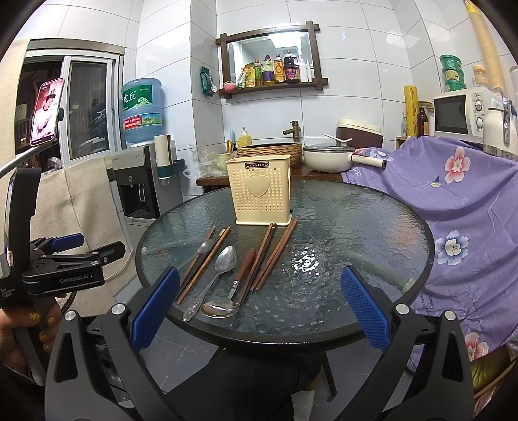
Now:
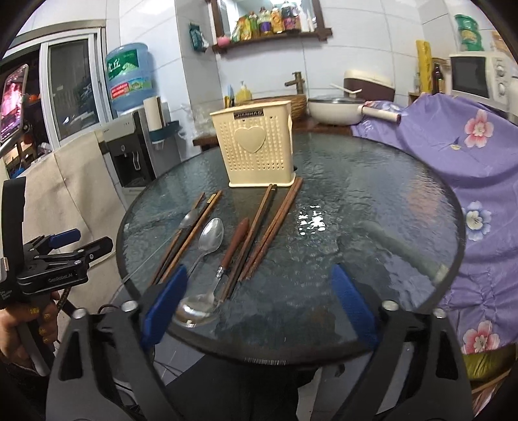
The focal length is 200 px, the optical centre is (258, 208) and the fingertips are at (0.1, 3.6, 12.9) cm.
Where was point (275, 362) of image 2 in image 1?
[283, 345]
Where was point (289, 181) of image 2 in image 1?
[286, 221]
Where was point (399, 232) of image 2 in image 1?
[375, 258]
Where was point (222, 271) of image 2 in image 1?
[237, 284]
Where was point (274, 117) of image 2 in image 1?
[277, 169]
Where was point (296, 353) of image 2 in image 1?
[299, 338]
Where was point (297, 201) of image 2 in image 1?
[292, 237]
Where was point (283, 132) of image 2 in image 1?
[284, 182]
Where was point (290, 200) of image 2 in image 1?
[287, 236]
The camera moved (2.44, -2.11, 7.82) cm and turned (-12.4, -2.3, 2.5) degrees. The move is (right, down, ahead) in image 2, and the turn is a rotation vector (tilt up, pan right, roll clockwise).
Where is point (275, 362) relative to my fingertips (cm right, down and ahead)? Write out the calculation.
Match in image 1: (283, 345)
Lens distortion: too large to triangulate
Estimated depth: about 12.5 cm
Right of the camera: about 1.4 cm
Down from the camera: about 12.4 cm
From the fingertips = (right, down, depth) - fingertips = (1.4, 12.4, 12.5) - (0.1, 3.6, 12.9) = (1.3, 8.8, -0.4) cm
Would closing now pinch that exact spot? no
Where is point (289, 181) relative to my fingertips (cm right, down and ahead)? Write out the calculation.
Match in image 1: (286, 221)
Lens distortion: small
With the camera's turn undone = (286, 221) rotated by (12.4, 2.3, -2.5) degrees = (294, 176)
Shift in x = 294 - 289 = 5 px, too small to triangulate
Estimated depth: about 37.1 cm
Right of the camera: about 5.8 cm
Down from the camera: about -5.2 cm
From the fingertips = (right, down, depth) - fingertips = (5.8, -5.2, 37.1) - (0.1, 3.6, 12.9) = (5.7, -8.8, 24.2) cm
Would closing now pinch that exact spot? no
